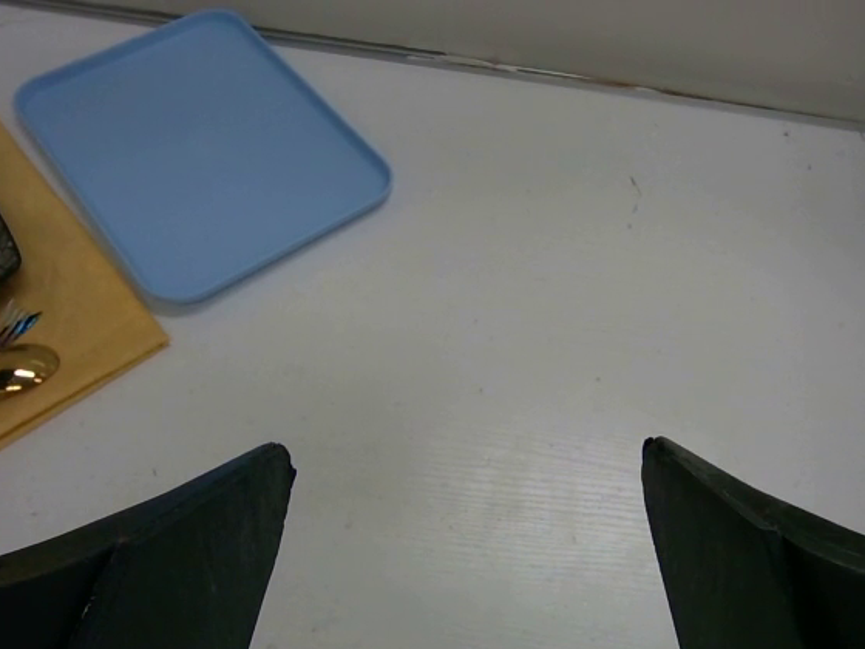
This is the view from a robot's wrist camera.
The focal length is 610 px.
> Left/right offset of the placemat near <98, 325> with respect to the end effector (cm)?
Left by 27.5 centimetres
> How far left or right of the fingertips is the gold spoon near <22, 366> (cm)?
Left by 31.5 centimetres
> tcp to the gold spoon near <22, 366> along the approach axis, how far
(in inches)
Approximately 7.6 inches
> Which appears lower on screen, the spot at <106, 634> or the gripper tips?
The spot at <106, 634>
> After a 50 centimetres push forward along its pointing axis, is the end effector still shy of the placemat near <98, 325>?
No
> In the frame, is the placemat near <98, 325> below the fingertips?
No
